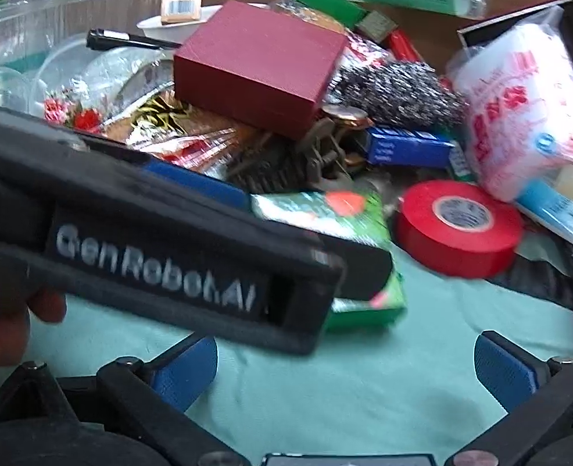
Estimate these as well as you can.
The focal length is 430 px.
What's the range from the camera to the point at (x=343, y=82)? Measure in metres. 0.248
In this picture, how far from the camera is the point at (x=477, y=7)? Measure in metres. 0.257
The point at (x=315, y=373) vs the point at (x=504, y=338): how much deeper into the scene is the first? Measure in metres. 0.052
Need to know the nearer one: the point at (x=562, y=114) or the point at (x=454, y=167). point at (x=562, y=114)
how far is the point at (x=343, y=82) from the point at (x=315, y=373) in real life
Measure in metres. 0.169
